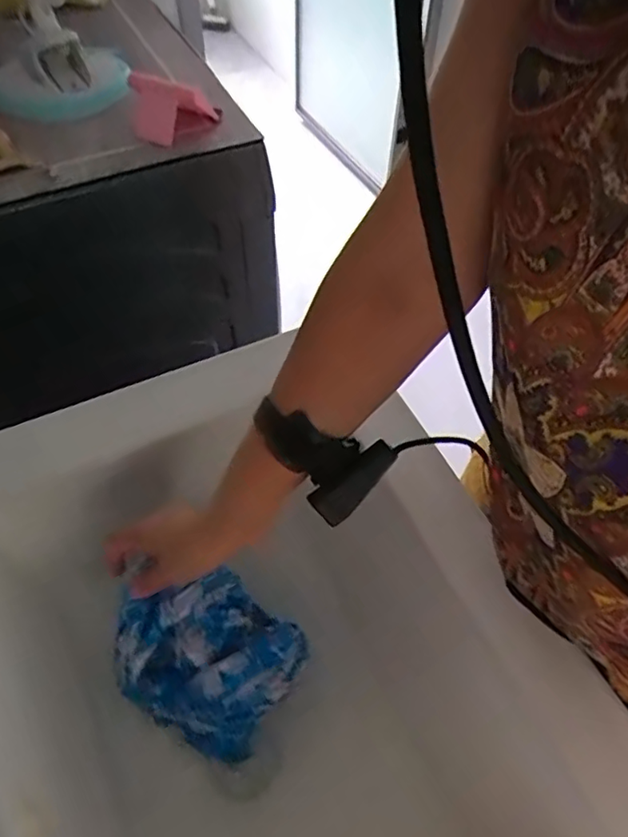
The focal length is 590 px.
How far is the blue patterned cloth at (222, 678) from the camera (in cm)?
50.4
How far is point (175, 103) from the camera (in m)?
0.727
